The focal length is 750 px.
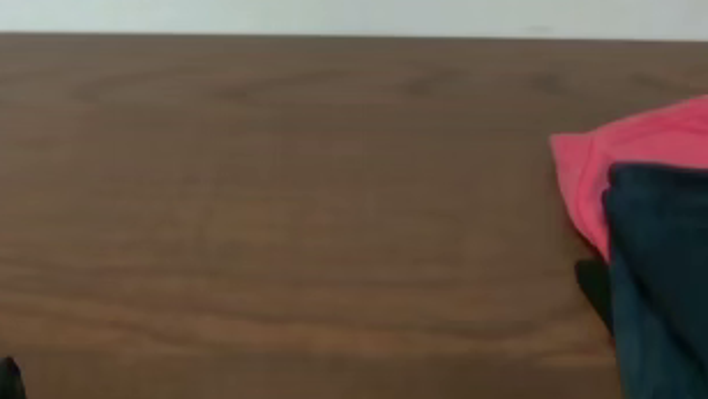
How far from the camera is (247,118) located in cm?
50.3

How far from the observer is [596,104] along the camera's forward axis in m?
0.508

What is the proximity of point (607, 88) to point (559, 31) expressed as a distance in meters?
0.090

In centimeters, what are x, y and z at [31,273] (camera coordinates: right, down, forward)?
(-15.9, 3.6, 38.0)

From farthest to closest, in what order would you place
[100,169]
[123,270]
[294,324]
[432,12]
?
[432,12]
[100,169]
[123,270]
[294,324]

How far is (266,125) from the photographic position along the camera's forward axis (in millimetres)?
497

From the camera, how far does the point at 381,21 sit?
60.3 centimetres

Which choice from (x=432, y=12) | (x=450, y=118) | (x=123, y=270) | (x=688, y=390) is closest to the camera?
(x=688, y=390)

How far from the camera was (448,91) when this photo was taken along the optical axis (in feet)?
1.746

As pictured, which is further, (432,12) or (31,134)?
(432,12)

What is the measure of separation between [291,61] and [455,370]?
0.326 m

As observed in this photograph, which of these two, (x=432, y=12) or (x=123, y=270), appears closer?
(x=123, y=270)

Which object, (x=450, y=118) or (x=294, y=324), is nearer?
(x=294, y=324)

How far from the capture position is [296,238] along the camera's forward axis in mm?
399

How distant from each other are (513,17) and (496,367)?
1.159 feet

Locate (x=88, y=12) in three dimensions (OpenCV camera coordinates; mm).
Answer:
(-219, -155, 620)

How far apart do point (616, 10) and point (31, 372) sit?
48.4 cm

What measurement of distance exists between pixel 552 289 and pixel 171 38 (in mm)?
395

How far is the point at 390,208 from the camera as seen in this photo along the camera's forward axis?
1.371 feet

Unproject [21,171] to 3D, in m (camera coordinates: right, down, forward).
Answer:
(-0.198, -0.017, 0.456)

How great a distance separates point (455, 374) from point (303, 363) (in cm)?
6.5

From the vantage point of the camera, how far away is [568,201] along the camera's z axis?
0.407m

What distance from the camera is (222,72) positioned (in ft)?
1.839
